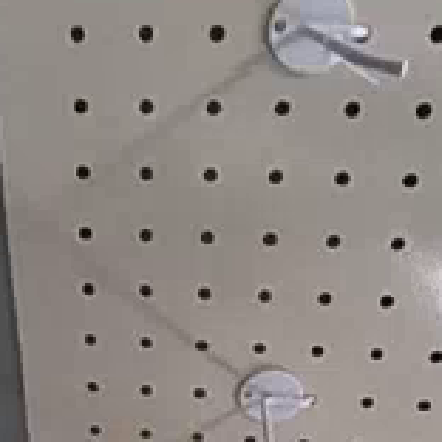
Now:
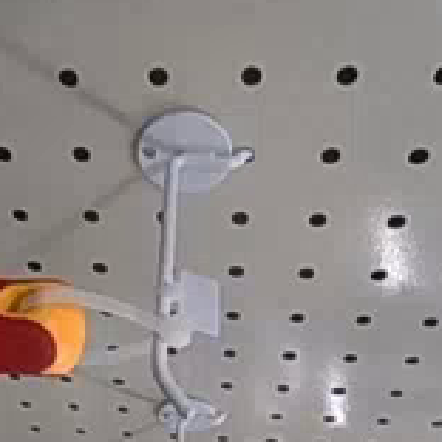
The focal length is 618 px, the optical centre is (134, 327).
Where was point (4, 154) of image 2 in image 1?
[147, 390]
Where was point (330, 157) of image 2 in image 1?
[366, 403]
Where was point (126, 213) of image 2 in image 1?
[223, 436]
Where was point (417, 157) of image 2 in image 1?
[423, 405]
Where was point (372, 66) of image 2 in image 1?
[391, 350]
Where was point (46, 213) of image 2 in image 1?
[165, 434]
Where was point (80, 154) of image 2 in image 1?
[199, 393]
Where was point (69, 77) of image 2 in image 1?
[201, 345]
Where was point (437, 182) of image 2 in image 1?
[438, 425]
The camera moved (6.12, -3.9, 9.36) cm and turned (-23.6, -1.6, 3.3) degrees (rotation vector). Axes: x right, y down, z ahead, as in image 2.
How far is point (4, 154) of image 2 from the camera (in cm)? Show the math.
Match in image 1: (147, 390)
Lens distortion: small
With the camera's turn undone = (147, 390) rotated by (23.6, 1.6, -3.3) degrees = (162, 127)
Shift in x = 162 - 4 = 158 px
Pixels from centre = 162 - 134 = 28 px
Depth = (focal length · move right - pixels from centre · move ahead) / shift = (618 · 6.12 - 28 · 9.36) / 158 = (3782.16 - 262.08) / 158 = 3520.08 / 158 = 22.3 cm
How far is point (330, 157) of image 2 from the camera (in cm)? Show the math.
Match in image 1: (366, 403)
Lens distortion: small
With the camera's turn undone = (366, 403) rotated by (23.6, 1.6, -3.3) degrees = (393, 127)
Shift in x = 393 - 330 = 63 px
Pixels from centre = 393 - 134 = 259 px
Depth = (focal length · move right - pixels from centre · move ahead) / shift = (618 · 6.12 - 259 · 9.36) / 63 = (3782.16 - 2424.24) / 63 = 1357.92 / 63 = 21.6 cm
